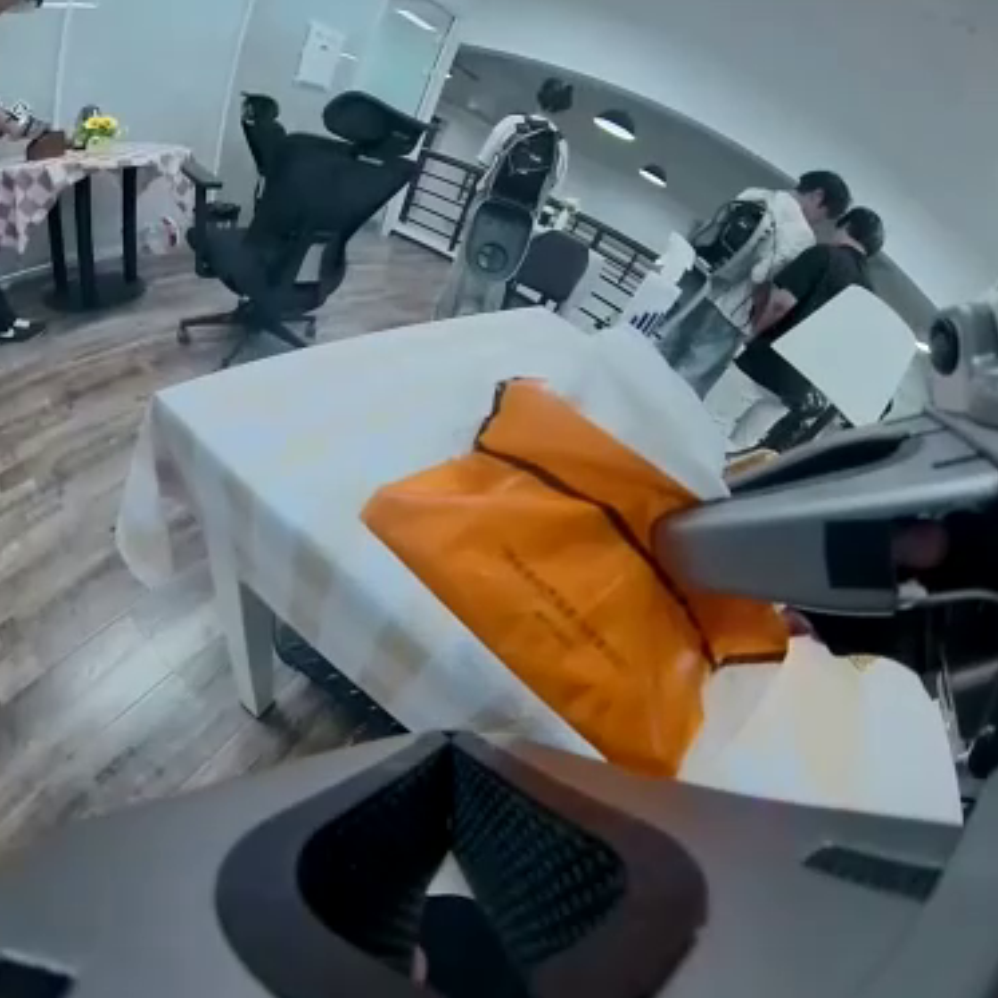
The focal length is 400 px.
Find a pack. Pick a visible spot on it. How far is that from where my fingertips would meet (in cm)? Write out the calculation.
Where the fingertips would meet: at (481, 727), depth ~ 11.0 cm
Pack: at (560, 565), depth ~ 12.6 cm
Ahead = object depth - fingertip depth = 12.6 - 11.0 = 1.6 cm
Right of the fingertips ~ 2.6 cm
Down from the fingertips ~ -4.6 cm
Straight-line distance = sqrt(ahead**2 + right**2 + down**2) = sqrt(1.6**2 + 2.6**2 + (-4.6)**2) = 5.5 cm
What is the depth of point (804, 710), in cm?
30.4
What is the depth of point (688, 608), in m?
0.13
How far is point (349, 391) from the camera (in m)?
0.34
